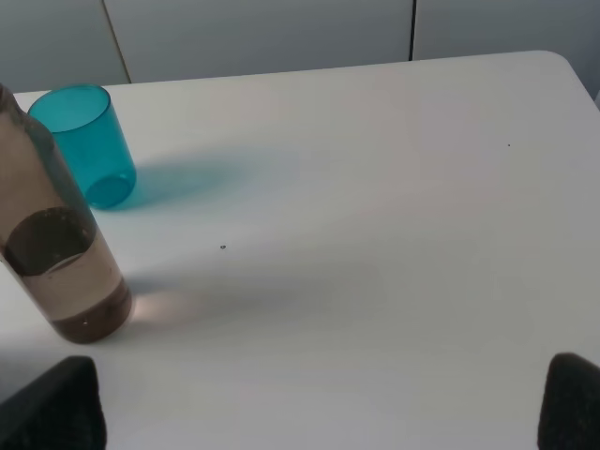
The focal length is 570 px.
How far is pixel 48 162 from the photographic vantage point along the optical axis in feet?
1.130

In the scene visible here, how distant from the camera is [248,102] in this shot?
2.121 ft

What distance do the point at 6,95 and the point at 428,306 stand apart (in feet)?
1.094

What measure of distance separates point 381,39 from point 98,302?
1.835 feet

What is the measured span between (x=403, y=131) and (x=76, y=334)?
37.5cm

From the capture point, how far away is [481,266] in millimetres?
490

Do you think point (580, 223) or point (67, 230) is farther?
point (580, 223)

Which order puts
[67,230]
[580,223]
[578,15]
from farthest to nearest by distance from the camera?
1. [578,15]
2. [580,223]
3. [67,230]

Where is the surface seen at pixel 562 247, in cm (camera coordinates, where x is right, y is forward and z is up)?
(22.5, 49.9, -1.9)

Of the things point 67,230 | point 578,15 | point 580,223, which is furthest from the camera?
point 578,15

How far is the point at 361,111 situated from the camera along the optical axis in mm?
632

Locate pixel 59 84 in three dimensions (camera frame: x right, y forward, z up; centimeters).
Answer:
(-35.7, 84.8, 20.8)

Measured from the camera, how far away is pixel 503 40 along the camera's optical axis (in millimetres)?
806

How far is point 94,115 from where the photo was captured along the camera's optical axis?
0.535 m

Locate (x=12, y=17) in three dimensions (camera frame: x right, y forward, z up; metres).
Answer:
(-0.378, 0.753, 0.274)

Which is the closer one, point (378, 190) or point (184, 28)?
point (378, 190)

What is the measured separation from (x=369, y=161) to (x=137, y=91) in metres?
0.281

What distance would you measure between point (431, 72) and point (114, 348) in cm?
46.7

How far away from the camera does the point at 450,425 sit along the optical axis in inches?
15.73

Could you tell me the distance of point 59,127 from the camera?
52.6 cm

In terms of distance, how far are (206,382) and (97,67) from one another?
571 mm

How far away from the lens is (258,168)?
0.578 m
